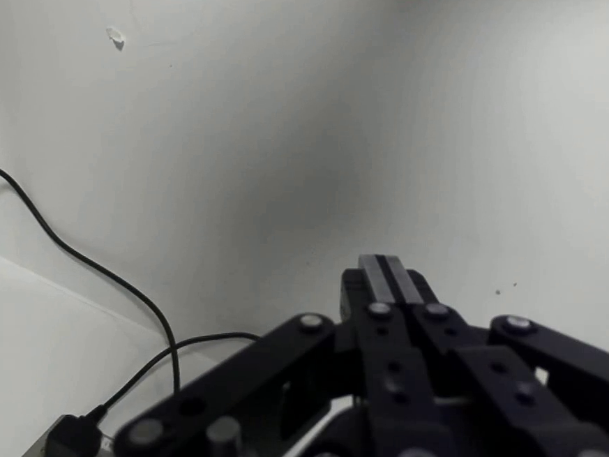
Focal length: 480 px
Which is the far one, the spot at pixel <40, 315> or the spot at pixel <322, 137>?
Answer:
the spot at pixel <40, 315>
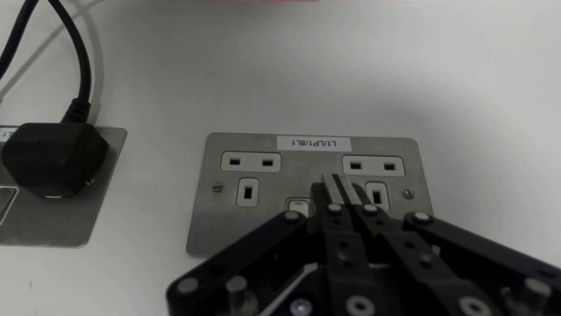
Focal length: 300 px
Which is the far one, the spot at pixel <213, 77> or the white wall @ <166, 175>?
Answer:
the spot at pixel <213, 77>
